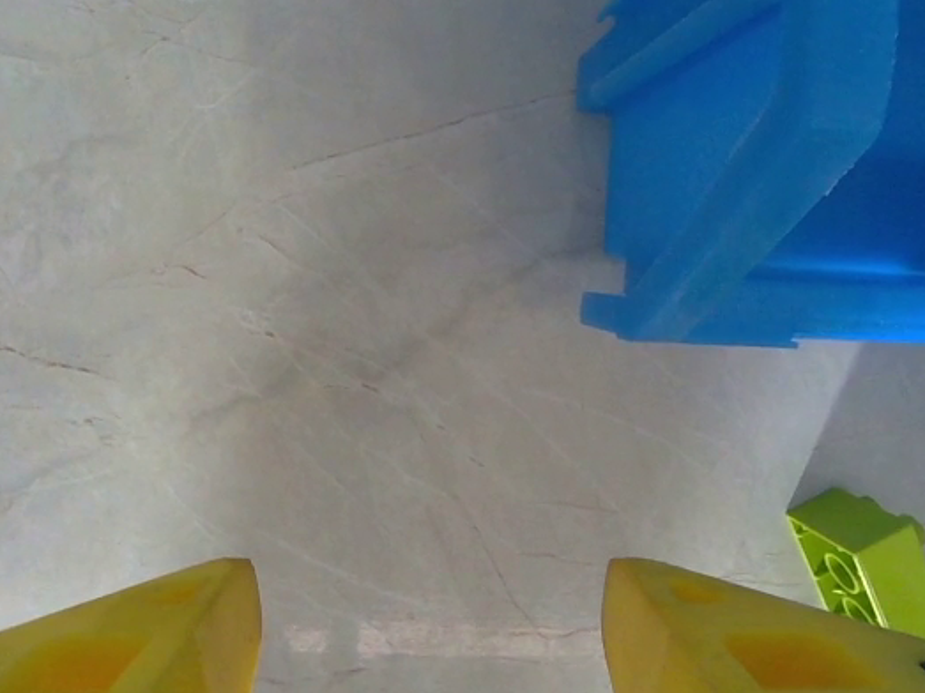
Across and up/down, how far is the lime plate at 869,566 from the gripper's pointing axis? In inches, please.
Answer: right 5 in and down 3 in
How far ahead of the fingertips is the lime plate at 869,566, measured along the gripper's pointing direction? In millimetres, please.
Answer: about 74 mm
